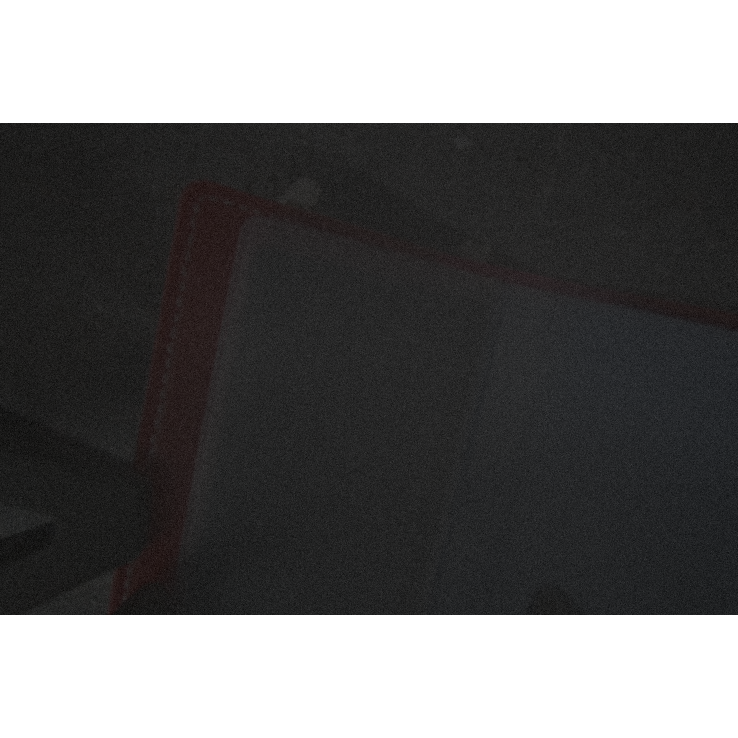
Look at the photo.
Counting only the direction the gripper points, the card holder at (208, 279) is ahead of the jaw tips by 2.7cm.
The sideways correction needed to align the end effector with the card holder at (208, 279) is 2.8cm to the left.
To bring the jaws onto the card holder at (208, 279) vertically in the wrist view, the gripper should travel 5.8cm up.
